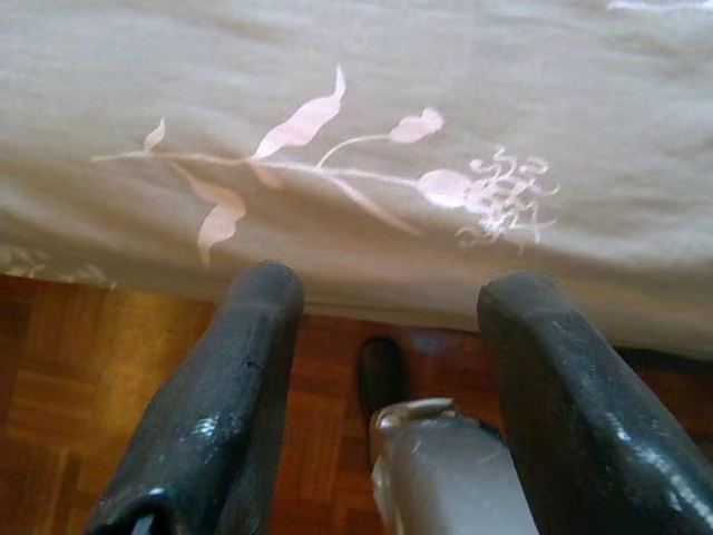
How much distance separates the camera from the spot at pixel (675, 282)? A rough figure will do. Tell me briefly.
244 millimetres.
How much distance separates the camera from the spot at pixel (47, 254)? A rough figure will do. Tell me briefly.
293 millimetres.
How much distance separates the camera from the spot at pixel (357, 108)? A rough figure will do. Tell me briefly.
245 millimetres.
